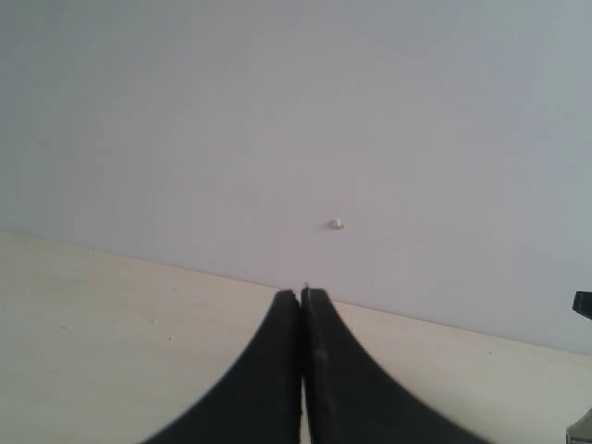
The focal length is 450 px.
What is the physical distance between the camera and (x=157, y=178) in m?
0.63

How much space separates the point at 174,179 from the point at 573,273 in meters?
0.59

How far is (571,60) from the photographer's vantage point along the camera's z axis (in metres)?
0.57

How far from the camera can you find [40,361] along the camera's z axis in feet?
1.40

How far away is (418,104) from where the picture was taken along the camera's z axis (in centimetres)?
58.9

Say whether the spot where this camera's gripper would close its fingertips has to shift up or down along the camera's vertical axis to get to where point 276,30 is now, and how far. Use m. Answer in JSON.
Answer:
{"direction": "up", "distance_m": 0.240}

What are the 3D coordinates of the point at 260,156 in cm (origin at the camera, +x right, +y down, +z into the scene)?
(-4.6, -6.1, 61.5)

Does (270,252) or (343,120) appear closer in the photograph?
(343,120)

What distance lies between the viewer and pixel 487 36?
56.0cm

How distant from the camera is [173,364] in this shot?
18.46 inches

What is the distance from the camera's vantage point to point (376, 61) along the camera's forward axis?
0.57 metres

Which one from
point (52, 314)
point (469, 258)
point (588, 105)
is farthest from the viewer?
point (469, 258)

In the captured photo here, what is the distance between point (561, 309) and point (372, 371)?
742 millimetres

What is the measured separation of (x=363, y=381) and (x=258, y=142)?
54.8cm

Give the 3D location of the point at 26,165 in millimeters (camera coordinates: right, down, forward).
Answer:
(-362, -49, 622)

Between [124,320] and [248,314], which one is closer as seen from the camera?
[124,320]

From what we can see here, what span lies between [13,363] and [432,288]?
0.53m

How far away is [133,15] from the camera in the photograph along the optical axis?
0.55m

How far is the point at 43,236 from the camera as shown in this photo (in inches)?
25.91

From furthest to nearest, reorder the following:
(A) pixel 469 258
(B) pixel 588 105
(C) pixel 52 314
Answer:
1. (A) pixel 469 258
2. (B) pixel 588 105
3. (C) pixel 52 314

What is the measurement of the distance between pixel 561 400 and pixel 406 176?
350 millimetres

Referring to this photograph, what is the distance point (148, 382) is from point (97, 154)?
0.32 metres

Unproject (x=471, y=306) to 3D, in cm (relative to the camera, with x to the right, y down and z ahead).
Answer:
(26.8, 15.9, 69.5)

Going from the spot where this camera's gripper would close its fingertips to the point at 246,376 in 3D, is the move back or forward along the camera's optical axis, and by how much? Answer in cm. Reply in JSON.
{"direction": "back", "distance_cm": 4.2}

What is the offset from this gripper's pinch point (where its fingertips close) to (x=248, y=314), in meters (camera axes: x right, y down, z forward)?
(-0.062, 0.117, 0.483)

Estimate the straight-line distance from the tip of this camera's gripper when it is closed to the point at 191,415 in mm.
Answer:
56

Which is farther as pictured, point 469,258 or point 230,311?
point 469,258
